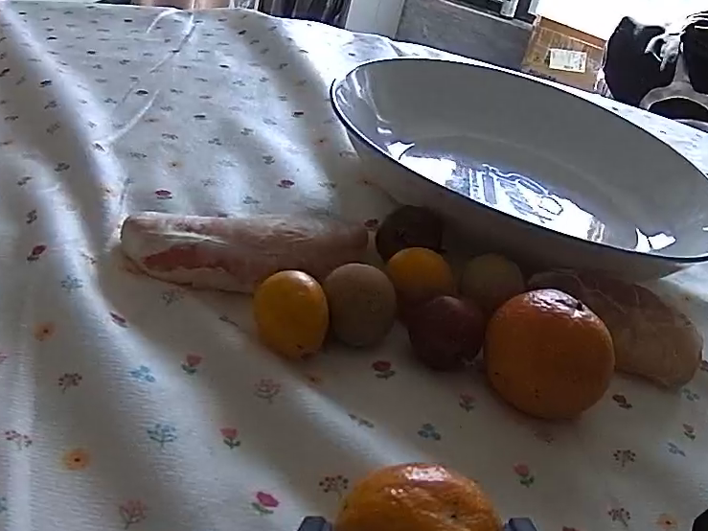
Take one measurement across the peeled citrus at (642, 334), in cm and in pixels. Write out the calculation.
Real span ≈ 6.2 cm
Edges: (576, 273), (691, 379)
Apparent span = √((691 − 576)² + (379 − 273)²) = 156 px
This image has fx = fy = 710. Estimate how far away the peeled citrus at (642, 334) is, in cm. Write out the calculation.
Depth = focal length × real span / apparent span = 710 × 6.2 / 156 = 28.2 cm
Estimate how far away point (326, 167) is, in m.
0.330
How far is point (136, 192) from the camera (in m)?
0.274
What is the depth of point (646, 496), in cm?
21.8
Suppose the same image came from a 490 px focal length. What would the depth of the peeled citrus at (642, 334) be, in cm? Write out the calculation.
Depth = focal length × real span / apparent span = 490 × 6.2 / 156 = 19.5 cm
